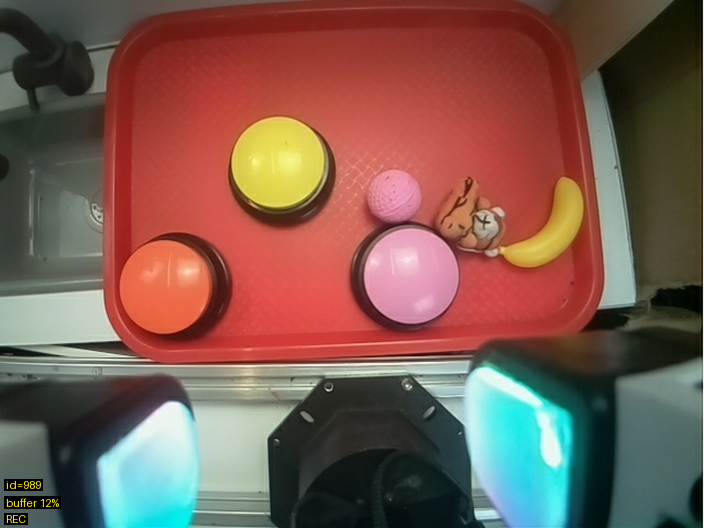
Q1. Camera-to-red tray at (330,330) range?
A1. 29.6cm.

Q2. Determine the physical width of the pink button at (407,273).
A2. 7.1cm.

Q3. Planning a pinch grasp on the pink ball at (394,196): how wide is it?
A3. 4.1cm.

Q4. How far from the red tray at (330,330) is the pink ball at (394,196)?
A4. 11.8cm.

